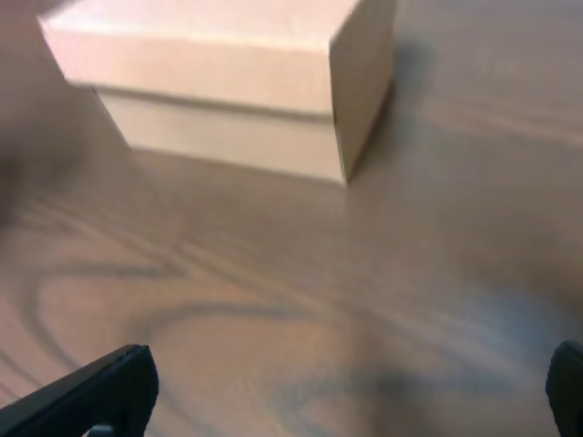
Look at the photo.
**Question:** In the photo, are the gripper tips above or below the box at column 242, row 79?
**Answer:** below

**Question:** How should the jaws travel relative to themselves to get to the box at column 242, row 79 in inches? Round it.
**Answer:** 2 inches left, 2 inches up and 7 inches forward

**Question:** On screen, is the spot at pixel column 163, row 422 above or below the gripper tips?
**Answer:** below

